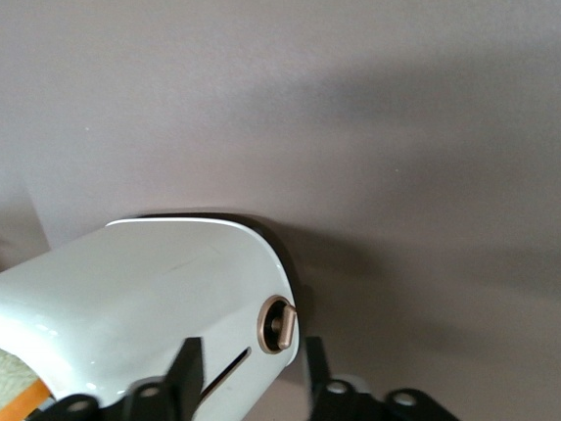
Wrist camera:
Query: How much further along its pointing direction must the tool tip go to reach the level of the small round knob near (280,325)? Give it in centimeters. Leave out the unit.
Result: 9.8
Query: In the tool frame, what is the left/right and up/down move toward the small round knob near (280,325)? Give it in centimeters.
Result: 1.0 right and 3.3 down
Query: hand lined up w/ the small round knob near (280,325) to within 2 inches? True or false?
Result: True
